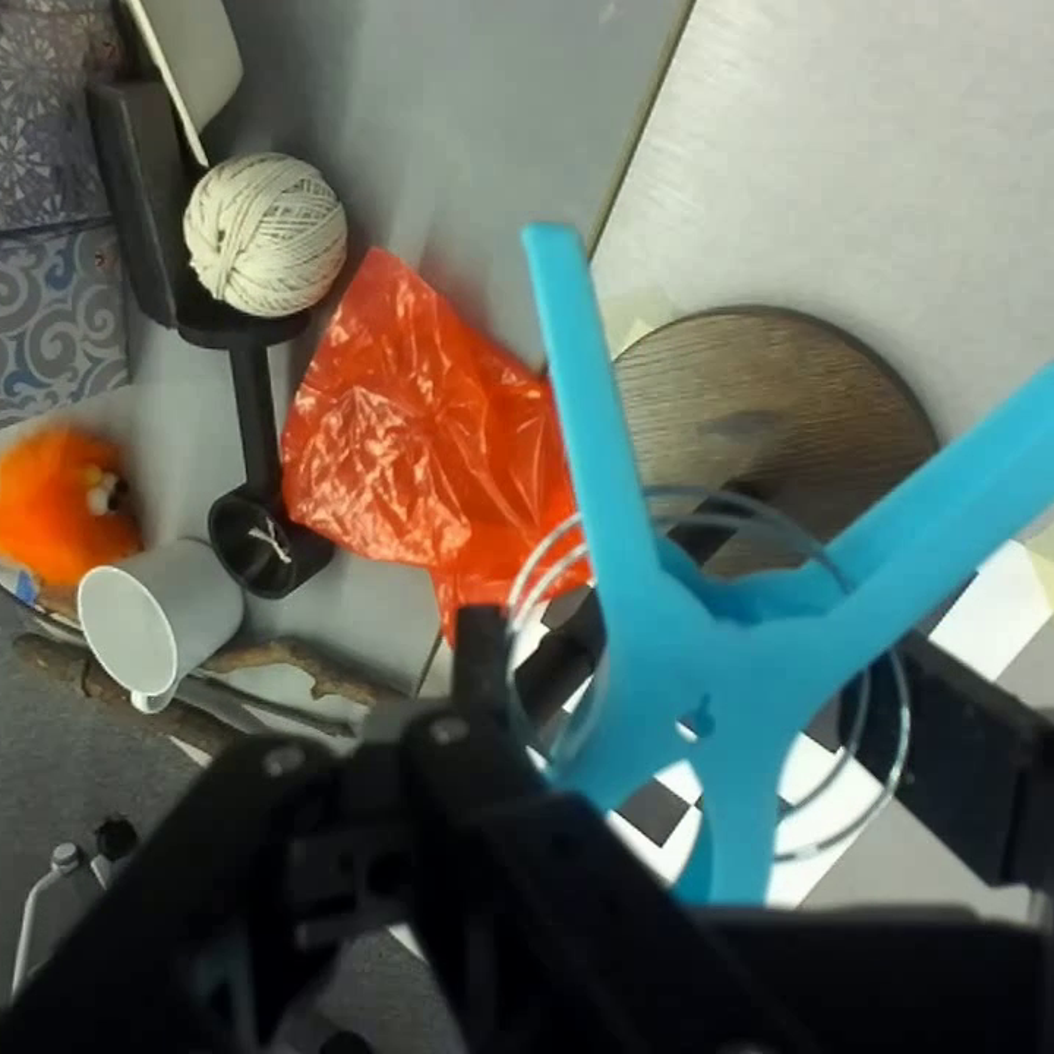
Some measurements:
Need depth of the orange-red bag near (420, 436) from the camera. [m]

0.565 m.

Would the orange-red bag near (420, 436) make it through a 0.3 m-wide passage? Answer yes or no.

Yes.

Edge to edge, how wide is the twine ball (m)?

0.081 m.

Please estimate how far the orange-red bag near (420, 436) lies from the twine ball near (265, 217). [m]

0.134 m.

